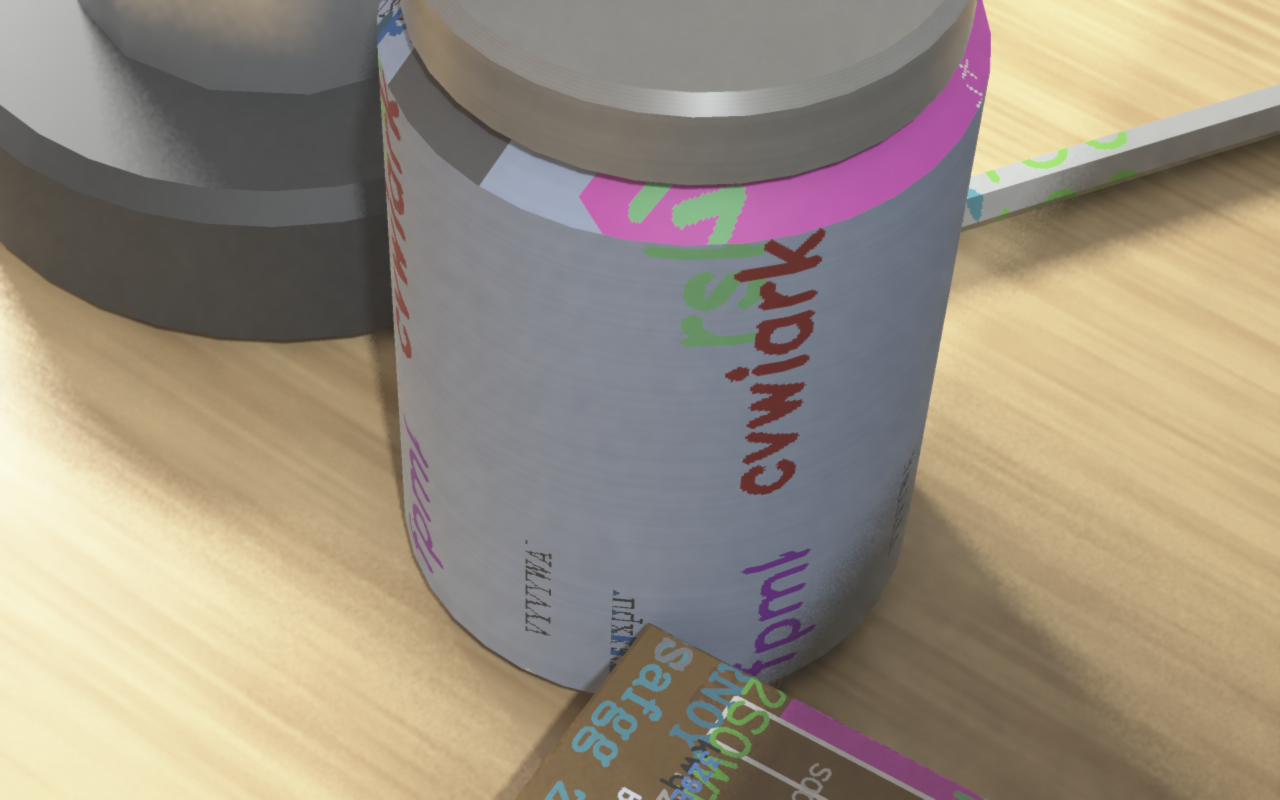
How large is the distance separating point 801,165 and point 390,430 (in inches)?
5.34

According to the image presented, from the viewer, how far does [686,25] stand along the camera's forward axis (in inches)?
11.97

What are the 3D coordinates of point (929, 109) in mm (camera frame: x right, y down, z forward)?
(36, -36, 319)

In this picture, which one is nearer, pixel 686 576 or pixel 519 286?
pixel 519 286

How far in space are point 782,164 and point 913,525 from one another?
122 mm

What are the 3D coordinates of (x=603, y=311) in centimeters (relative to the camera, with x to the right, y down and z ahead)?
(-0.5, -1.1, 31.9)

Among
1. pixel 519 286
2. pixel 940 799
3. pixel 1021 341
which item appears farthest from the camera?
pixel 1021 341

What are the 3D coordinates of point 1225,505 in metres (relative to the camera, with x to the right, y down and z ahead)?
(0.095, 0.017, 0.418)

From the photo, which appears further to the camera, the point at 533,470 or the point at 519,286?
the point at 533,470

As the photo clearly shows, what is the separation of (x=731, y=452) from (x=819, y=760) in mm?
45

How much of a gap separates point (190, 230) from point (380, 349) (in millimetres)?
41

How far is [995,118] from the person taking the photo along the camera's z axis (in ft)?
1.56

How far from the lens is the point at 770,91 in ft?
0.98

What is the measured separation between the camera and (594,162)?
0.30 meters

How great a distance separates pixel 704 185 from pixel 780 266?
0.01m

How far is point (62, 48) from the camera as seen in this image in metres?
0.43

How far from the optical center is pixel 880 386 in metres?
0.35

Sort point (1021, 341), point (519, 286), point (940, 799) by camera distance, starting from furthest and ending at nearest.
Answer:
point (1021, 341)
point (940, 799)
point (519, 286)

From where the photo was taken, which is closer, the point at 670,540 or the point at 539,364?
the point at 539,364

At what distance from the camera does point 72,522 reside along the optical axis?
40.8 cm

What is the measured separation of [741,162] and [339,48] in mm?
134

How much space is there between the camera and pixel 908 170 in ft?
1.04

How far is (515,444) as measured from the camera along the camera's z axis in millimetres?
347
